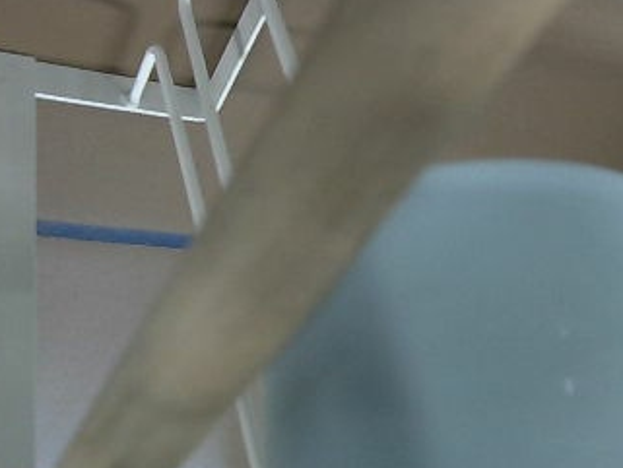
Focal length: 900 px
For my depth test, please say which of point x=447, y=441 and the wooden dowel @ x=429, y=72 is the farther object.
Between point x=447, y=441 and the wooden dowel @ x=429, y=72, the one lying at greater depth is point x=447, y=441.

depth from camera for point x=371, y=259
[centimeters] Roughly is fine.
The depth of point x=371, y=259 is 11 centimeters.

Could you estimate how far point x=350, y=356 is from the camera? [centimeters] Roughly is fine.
The camera is separated from point x=350, y=356 by 11 centimeters.

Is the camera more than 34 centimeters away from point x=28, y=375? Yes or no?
No

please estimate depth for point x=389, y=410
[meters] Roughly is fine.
From the lens, point x=389, y=410 is about 0.10 meters away.

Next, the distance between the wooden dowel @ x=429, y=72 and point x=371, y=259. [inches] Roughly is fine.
distance from the wooden dowel @ x=429, y=72 to point x=371, y=259 is roughly 2 inches

